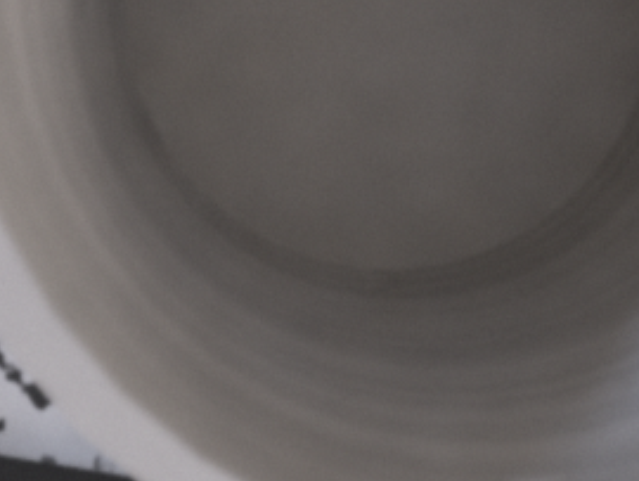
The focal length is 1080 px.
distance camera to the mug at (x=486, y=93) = 12.6 centimetres
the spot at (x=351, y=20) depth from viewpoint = 12.4 centimetres
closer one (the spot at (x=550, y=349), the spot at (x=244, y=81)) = The spot at (x=550, y=349)
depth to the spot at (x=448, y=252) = 12.9 centimetres
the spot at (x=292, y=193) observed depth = 12.7 centimetres
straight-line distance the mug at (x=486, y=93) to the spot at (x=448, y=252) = 1.9 centimetres
